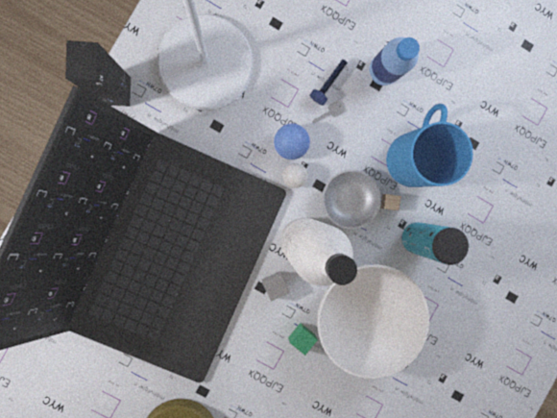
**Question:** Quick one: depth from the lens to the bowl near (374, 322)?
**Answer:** about 772 mm

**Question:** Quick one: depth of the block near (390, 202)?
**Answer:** about 747 mm

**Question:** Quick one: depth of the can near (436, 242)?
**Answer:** about 642 mm

